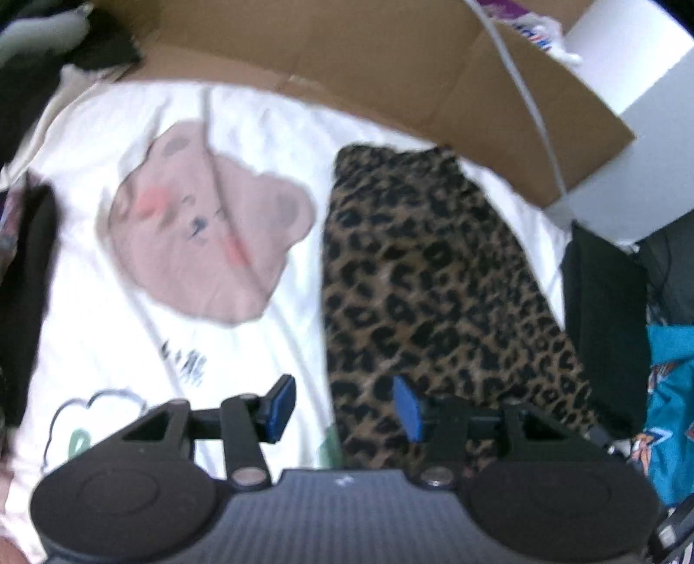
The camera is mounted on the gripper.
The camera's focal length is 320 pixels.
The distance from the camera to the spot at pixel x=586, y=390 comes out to 0.277 meters.
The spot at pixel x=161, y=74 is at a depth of 0.282 meters.
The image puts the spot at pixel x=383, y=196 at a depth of 0.284 meters.
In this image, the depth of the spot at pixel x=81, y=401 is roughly 0.177 meters.
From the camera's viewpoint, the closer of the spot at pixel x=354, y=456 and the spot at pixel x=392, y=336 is the spot at pixel x=354, y=456.
